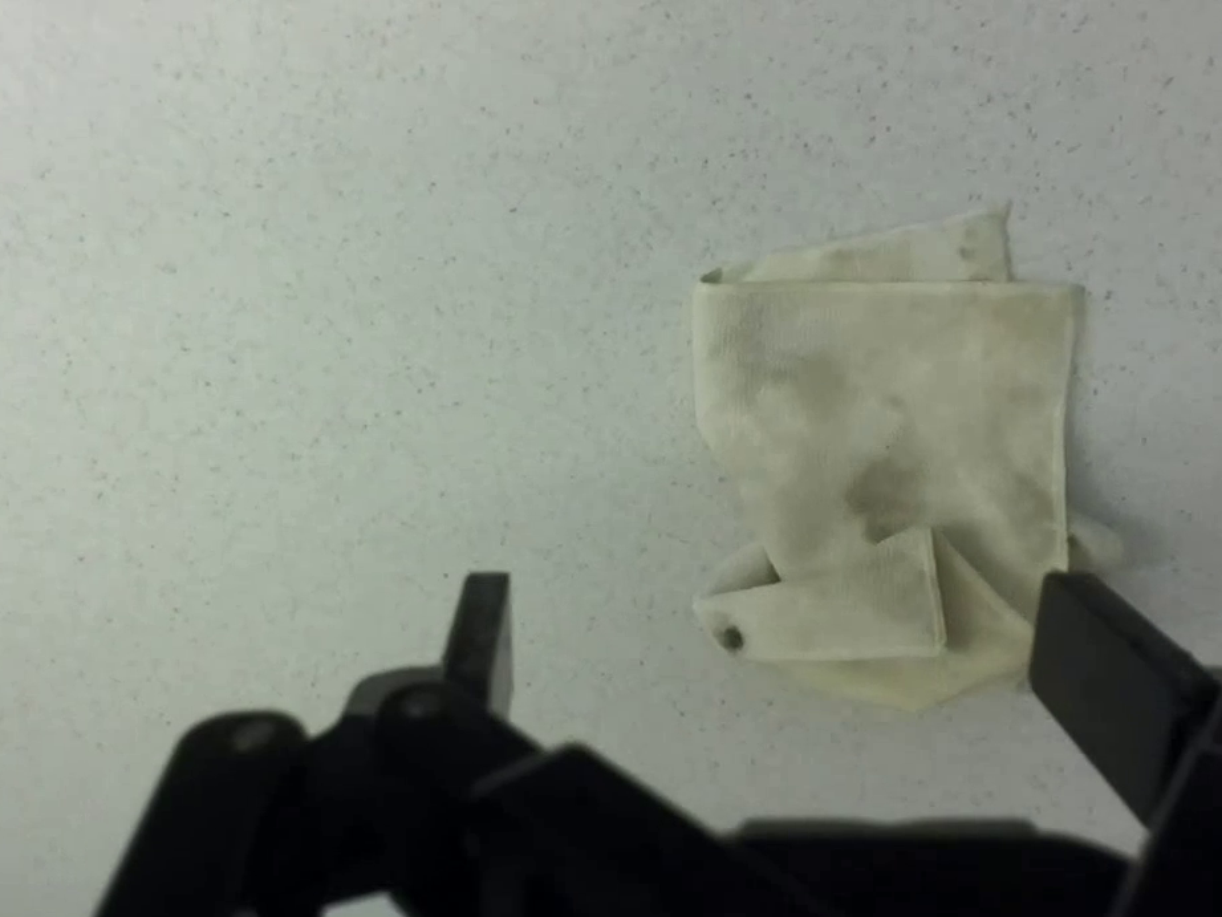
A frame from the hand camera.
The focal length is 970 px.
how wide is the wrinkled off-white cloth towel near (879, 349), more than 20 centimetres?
no
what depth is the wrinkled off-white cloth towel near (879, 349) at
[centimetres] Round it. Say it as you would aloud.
forty centimetres
